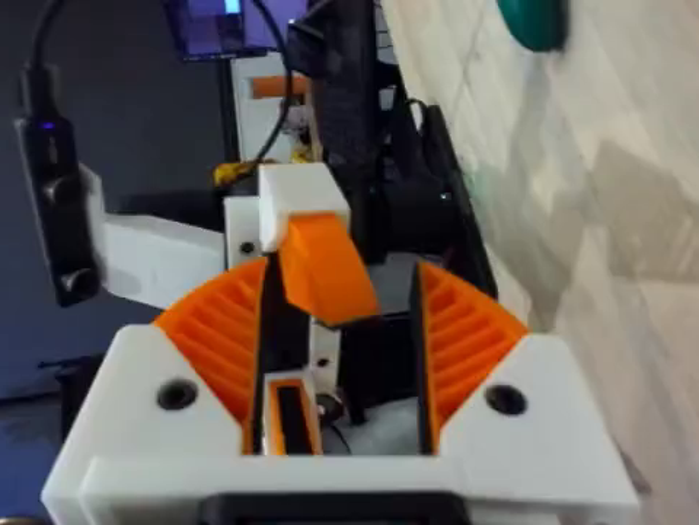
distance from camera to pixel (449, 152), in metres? roughly 0.464 metres
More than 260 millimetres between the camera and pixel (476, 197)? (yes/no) yes
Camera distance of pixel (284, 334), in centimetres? roughly 31.7 centimetres
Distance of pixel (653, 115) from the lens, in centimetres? roughly 24.1 centimetres
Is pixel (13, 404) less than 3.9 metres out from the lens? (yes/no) yes
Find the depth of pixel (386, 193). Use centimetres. roughly 44.6 centimetres
